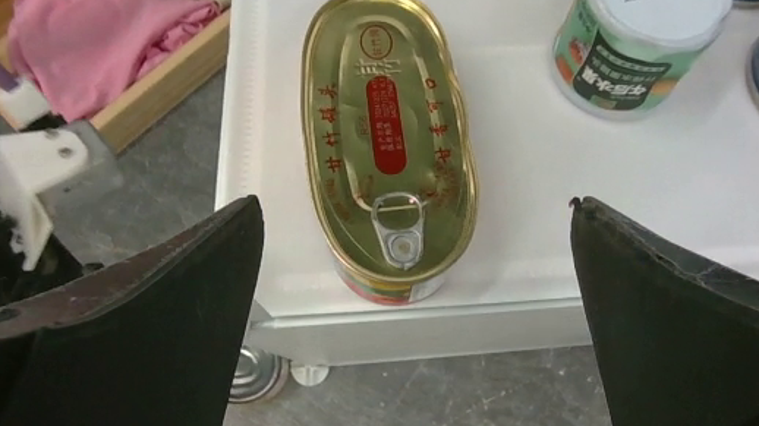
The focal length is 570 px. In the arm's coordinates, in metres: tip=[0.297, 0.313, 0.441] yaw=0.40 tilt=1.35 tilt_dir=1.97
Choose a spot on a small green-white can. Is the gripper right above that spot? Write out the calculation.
Small green-white can: at (651, 5)
Spot straight below the gripper: (412, 298)
Error right in the image ≈ 0.104 m
Error up in the image ≈ 0.117 m
Image right, in the arm's axes = (cos(yaw), sin(yaw)) = (cos(0.40), sin(0.40)) = (0.921, 0.389)
Image up, in the arm's axes = (-sin(yaw), cos(yaw)) = (-0.389, 0.921)
Move = error right · image right + error up · image up = 0.104 · (0.921, 0.389) + 0.117 · (-0.389, 0.921) = (0.050, 0.148) m
Goal = tip + move = (0.297, 0.313) + (0.050, 0.148) = (0.347, 0.461) m
Length of the move = √(0.050² + 0.148²) = 0.156 m
Lined up (within 0.02 m)? 0.156 ≥ 0.02, so no
